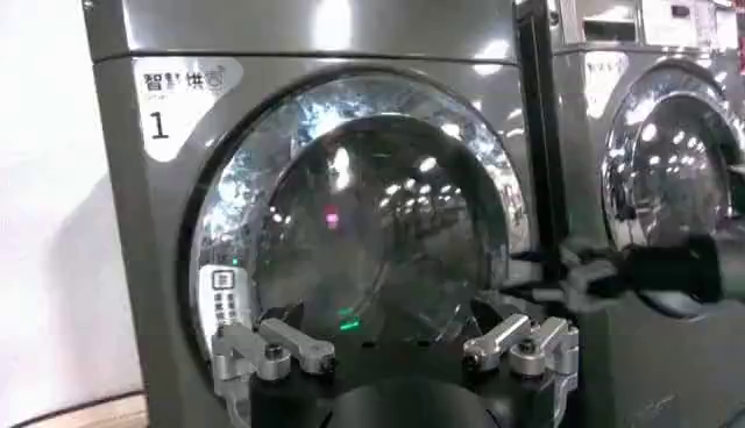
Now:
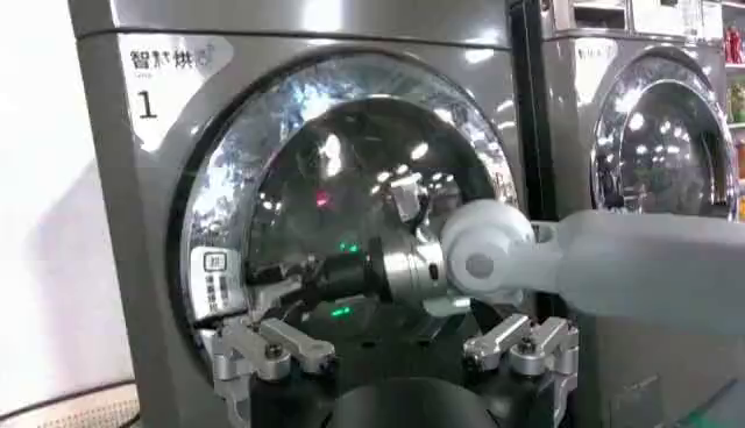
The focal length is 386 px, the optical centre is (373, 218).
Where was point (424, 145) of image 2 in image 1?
[432, 160]
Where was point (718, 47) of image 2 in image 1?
[734, 56]
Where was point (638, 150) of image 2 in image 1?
[651, 161]
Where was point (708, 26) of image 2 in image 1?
[722, 36]
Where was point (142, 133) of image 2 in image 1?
[154, 152]
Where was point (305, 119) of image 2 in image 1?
[313, 137]
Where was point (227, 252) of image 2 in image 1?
[235, 271]
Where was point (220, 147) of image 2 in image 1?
[230, 164]
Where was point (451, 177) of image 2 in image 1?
[458, 189]
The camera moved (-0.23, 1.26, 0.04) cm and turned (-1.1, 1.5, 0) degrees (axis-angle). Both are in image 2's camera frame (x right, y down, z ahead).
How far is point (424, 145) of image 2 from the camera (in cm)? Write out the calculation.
In image 1: (432, 160)
Lens distortion: small
Corrected for the turn = (432, 160) rotated by (1.1, -1.5, 0) degrees = (422, 153)
Shift in y = 153 - 145 = 8 px, too small to triangulate
Depth by eye ≈ 61.0 cm
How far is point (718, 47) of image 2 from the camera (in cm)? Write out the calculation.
In image 1: (734, 56)
Lens distortion: small
Corrected for the turn = (734, 56) rotated by (1.1, -1.5, 0) degrees = (718, 51)
Shift in y = 51 - 47 = 4 px, too small to triangulate
Depth by eye ≈ 96.2 cm
